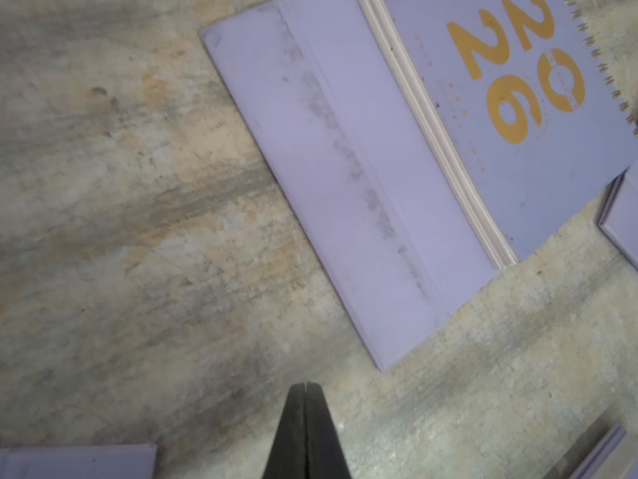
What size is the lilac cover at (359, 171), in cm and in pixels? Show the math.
Real span ≈ 15.0 cm
Opposite edges: (270, 2), (440, 325)
Span in pixels = √((440 - 270)² + (325 - 2)²) = 365 px
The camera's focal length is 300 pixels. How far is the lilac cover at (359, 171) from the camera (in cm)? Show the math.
Depth = focal length × real span / span in pixels = 300 × 15.0 / 365 = 12.3 cm
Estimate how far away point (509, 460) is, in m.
0.14
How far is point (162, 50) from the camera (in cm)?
12.0
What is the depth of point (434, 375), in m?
0.13
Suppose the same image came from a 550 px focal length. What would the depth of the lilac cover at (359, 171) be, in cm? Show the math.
Depth = focal length × real span / span in pixels = 550 × 15.0 / 365 = 22.6 cm
